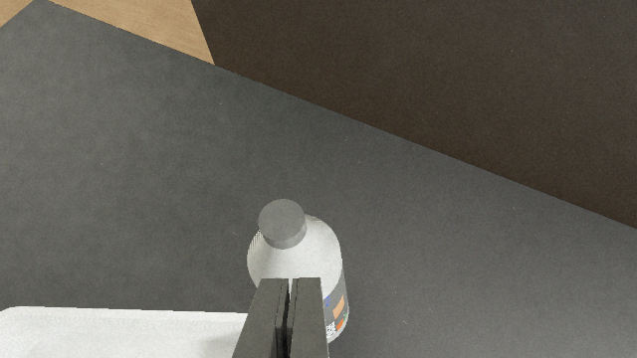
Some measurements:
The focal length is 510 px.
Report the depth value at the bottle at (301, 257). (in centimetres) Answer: ~33.7 cm
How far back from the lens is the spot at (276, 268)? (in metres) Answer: ~0.341 m
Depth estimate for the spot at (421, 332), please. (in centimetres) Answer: ~45.8 cm
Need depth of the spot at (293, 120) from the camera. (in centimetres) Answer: ~60.3 cm
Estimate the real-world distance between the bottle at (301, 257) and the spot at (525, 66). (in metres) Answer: ~0.591 m
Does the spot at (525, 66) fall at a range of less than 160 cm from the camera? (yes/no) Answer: yes
